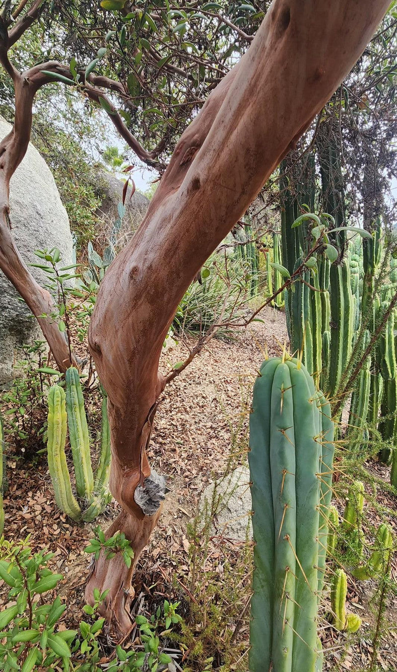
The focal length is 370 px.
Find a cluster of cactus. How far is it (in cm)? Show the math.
Pixel: (79, 451)
Opposite edges: (67, 369), (86, 520)
Apparent size = √((86 - 67)² + (520 - 369)²) = 152 px
True size ≈ 67.6 cm
Depth = focal length × true size / apparent size = 370 × 67.6 / 152 = 164.6 cm
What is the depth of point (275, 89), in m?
0.623
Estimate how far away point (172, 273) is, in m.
0.817
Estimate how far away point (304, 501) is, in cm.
98.1
